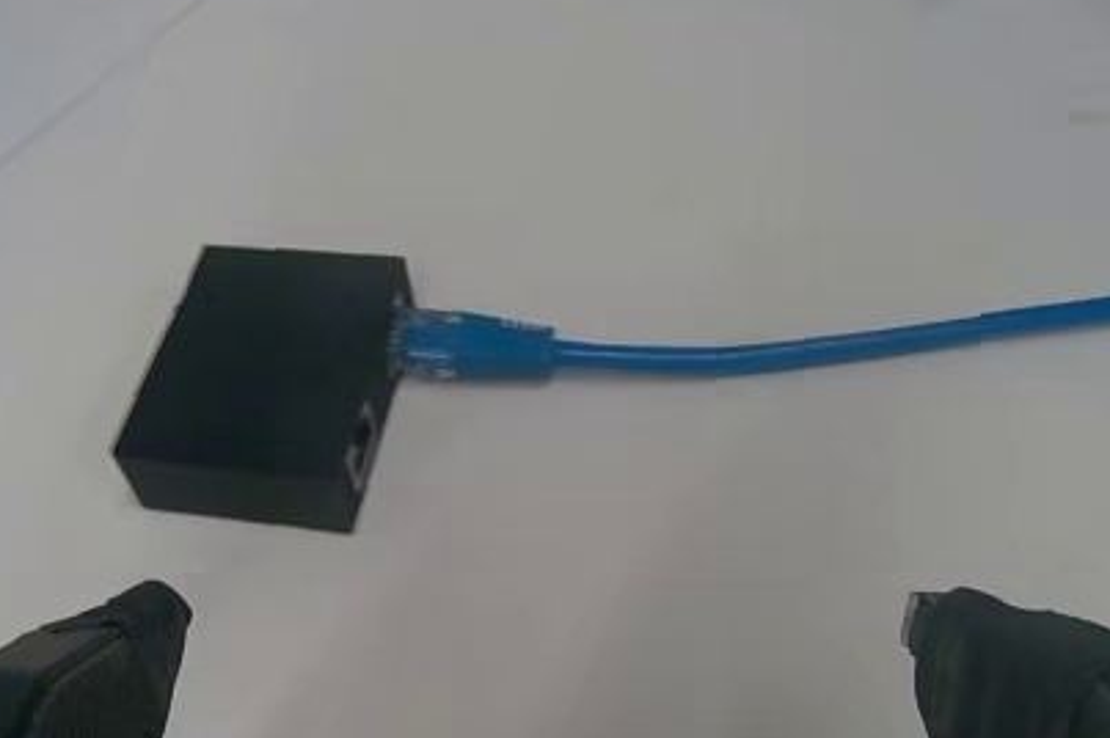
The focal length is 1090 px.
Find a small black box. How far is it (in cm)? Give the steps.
Position in the image: (260, 417)
Endpoints: (154, 359), (389, 406)
Span in the image = √((389 − 154)² + (406 − 359)²) = 240 px
Physical span ≈ 4.7 cm
Depth = focal length × physical span ÷ span in the image = 1090 × 4.7 ÷ 240 = 21.3 cm
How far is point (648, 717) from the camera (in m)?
0.171
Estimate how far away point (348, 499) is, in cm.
19.8
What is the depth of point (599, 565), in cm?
19.1
